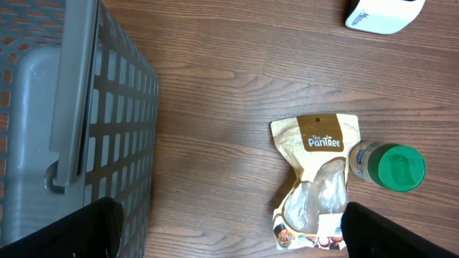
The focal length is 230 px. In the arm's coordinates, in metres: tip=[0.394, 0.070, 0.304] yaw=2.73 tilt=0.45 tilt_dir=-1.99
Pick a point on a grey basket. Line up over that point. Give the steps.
Grey basket: at (79, 87)
Where the gripper would land: (229, 147)
Error right in the image: about -0.082 m
Error up in the image: about 0.056 m
Image right, in the arm's axes = (cos(yaw), sin(yaw)) = (cos(2.73), sin(2.73)) = (-0.916, 0.400)
Image up, in the arm's axes = (-sin(yaw), cos(yaw)) = (-0.400, -0.916)
Move = error right * image right + error up * image up = -0.082 * (-0.916, 0.400) + 0.056 * (-0.400, -0.916) = (0.053, -0.084) m
New position = tip + move = (0.394, 0.070) + (0.053, -0.084) = (0.447, -0.014) m
Distance to move = sqrt(0.053^2 + (-0.084)^2) = 0.099 m
Lined up before the move (within 0.02 m)? 0.099 >= 0.02, so no
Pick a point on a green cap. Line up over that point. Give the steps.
Green cap: at (397, 162)
Where the gripper would land: (229, 147)
Error right in the image: about 0.233 m
Error up in the image: about -0.012 m
Image right, in the arm's axes = (cos(yaw), sin(yaw)) = (cos(2.73), sin(2.73)) = (-0.916, 0.400)
Image up, in the arm's axes = (-sin(yaw), cos(yaw)) = (-0.400, -0.916)
Move = error right * image right + error up * image up = 0.233 * (-0.916, 0.400) + (-0.012) * (-0.400, -0.916) = (-0.209, 0.104) m
New position = tip + move = (0.394, 0.070) + (-0.209, 0.104) = (0.185, 0.174) m
Distance to move = sqrt((-0.209)^2 + 0.104^2) = 0.233 m
Lined up before the move (within 0.02 m)? 0.233 >= 0.02, so no
